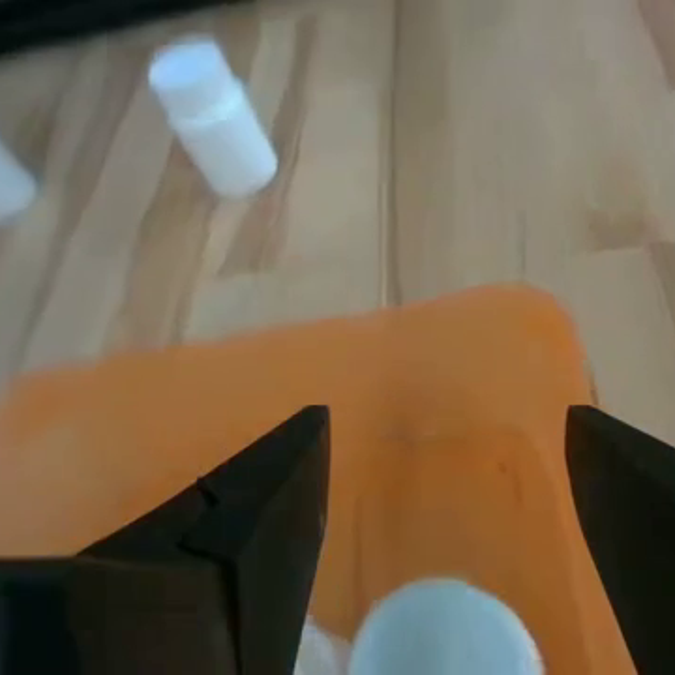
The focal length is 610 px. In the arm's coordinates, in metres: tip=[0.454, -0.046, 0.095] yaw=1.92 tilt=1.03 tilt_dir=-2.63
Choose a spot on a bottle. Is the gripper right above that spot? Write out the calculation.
Bottle: at (195, 85)
Spot straight below the gripper: (521, 590)
Offset right in the image ≈ -0.118 m
Offset up in the image ≈ 0.213 m
Image right, in the arm's axes = (cos(yaw), sin(yaw)) = (cos(1.92), sin(1.92)) = (-0.342, 0.940)
Image up, in the arm's axes = (-sin(yaw), cos(yaw)) = (-0.940, -0.342)
Move = offset right × image right + offset up × image up = -0.118 × (-0.342, 0.940) + 0.213 × (-0.940, -0.342) = (-0.160, -0.184) m
New position = tip + move = (0.454, -0.046) + (-0.160, -0.184) = (0.294, -0.230) m
Distance to move = √((-0.160)² + (-0.184)²) = 0.244 m
Lined up (within 0.02 m)? 0.244 ≥ 0.02, so no
